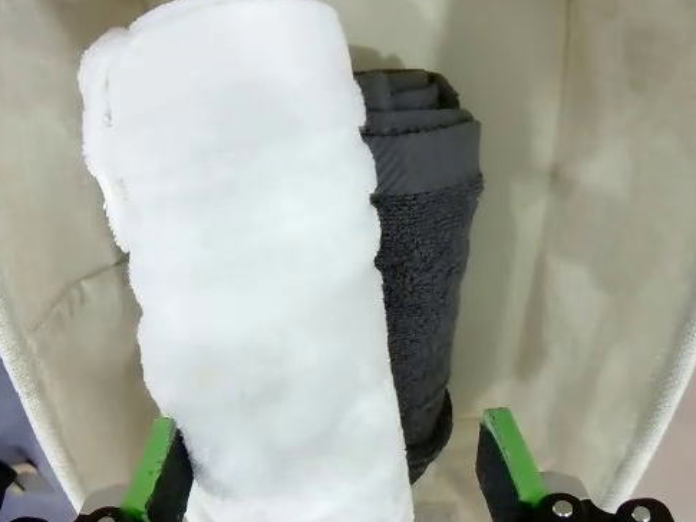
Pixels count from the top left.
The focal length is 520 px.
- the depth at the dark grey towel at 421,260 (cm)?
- Maybe 19.2 cm.
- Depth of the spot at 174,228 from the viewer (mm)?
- I'd say 110 mm.
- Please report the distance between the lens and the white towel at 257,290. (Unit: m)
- I'd estimate 0.114 m.
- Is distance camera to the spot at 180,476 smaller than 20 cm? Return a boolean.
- True
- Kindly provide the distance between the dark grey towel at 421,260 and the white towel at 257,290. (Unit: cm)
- Estimated: 9.2 cm.
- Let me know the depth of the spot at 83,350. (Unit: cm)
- Maybe 18.4 cm.
